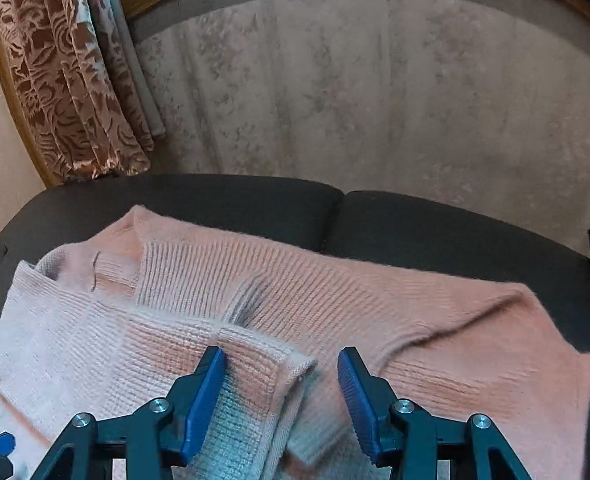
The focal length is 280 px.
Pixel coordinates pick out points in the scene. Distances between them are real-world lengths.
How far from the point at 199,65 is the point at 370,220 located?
401mm

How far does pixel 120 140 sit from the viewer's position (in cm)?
36.0

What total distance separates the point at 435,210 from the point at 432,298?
13.8 centimetres

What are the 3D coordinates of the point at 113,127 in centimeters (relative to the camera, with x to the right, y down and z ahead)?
(-28.3, -19.2, 34.6)

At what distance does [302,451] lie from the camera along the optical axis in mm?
87

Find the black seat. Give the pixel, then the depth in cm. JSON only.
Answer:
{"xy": [415, 230], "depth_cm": 22.4}

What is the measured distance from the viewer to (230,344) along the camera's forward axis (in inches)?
4.33

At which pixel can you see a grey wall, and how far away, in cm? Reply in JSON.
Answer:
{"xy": [370, 92], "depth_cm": 34.0}

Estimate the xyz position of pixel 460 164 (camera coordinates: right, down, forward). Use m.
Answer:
(0.245, -0.119, 0.345)

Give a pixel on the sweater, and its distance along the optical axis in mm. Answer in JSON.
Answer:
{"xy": [415, 324], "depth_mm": 125}

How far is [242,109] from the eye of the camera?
0.434 meters

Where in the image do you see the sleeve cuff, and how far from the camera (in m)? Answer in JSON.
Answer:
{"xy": [276, 369], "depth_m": 0.100}

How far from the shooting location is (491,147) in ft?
1.012

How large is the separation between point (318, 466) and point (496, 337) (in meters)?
0.126

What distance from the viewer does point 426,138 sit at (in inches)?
13.66

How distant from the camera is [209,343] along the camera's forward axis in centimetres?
11.3

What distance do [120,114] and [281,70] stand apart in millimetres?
257

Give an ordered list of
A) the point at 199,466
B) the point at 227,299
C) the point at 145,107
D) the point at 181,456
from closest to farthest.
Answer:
the point at 181,456 → the point at 199,466 → the point at 227,299 → the point at 145,107

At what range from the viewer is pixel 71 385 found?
0.112m

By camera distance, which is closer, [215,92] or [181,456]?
[181,456]
